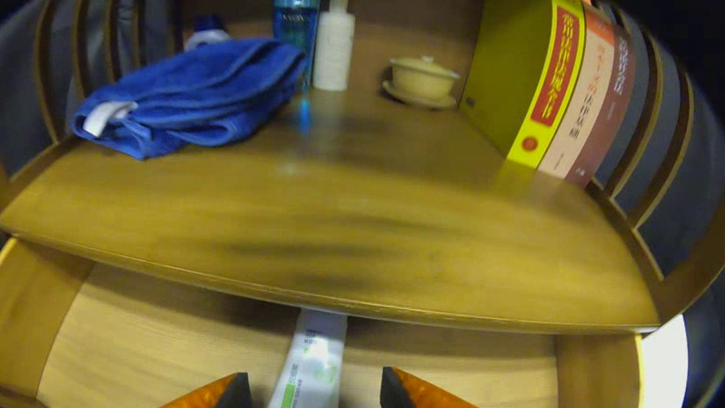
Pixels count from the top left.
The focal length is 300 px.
If you stretched a string from the spot at (320, 223) straight to the blue towel at (193, 94), how long would it be? Use inches. Answer in JSON. Answer: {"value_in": 5.5}
the spot at pixel (527, 106) further from lens than the spot at pixel (350, 232)
Answer in JSON. Answer: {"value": true}
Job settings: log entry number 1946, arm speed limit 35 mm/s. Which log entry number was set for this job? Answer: The log entry number is 1946.
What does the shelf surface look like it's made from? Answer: Wood
What distance is the spot at (320, 223) from the camera at? Use inches. Answer in JSON. Answer: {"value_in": 5.6}
Please report the distance between the lens and the spot at pixel (137, 148). Use inches. Answer in JSON. Answer: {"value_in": 6.7}
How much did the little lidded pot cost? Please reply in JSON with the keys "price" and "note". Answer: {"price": null, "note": "The photo doesn't show what the pot cost."}
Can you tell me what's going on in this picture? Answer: A gripper with orange and black fingers is by a white tube in a lower wooden compartment, while the shelf above holds a folded blue cloth, bottles, a small lidded pot and some books.
